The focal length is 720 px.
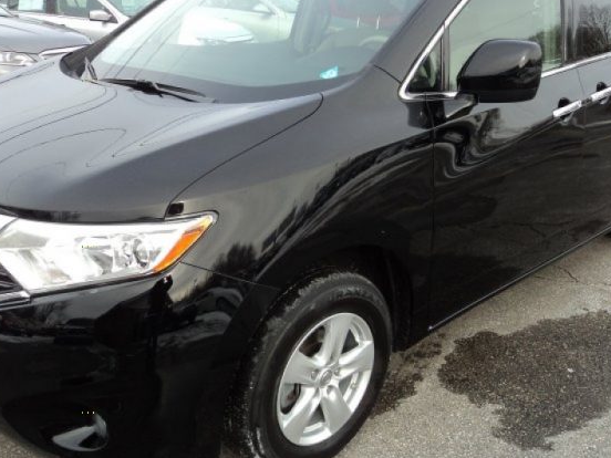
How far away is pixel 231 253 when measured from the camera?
208 cm

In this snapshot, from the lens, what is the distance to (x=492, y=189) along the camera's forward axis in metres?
2.95

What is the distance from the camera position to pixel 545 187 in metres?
3.27

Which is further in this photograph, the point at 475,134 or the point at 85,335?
the point at 475,134

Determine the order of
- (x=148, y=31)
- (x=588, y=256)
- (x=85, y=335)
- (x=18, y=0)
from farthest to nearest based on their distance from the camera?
1. (x=18, y=0)
2. (x=588, y=256)
3. (x=148, y=31)
4. (x=85, y=335)

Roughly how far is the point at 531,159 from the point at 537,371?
3.16 ft

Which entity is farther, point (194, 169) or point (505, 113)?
point (505, 113)

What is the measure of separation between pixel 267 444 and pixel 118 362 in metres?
0.63

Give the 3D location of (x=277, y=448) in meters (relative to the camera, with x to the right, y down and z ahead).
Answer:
(-0.09, 0.72, 2.40)

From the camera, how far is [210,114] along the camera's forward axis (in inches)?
94.7

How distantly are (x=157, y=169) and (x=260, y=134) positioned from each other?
1.16 ft

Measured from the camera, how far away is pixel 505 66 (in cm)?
264

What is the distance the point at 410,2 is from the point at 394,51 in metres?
0.29

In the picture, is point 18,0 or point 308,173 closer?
point 308,173

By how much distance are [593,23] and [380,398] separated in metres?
2.15

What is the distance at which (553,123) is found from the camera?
10.6ft

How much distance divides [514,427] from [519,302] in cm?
119

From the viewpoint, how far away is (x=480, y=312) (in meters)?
3.83

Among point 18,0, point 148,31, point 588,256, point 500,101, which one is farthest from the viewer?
point 18,0

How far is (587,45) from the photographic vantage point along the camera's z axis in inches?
139

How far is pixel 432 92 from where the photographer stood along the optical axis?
2692mm

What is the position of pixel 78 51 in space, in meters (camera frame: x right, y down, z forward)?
(-1.13, -0.88, 3.51)

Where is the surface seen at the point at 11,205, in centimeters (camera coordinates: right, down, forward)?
(-84, -7, 205)
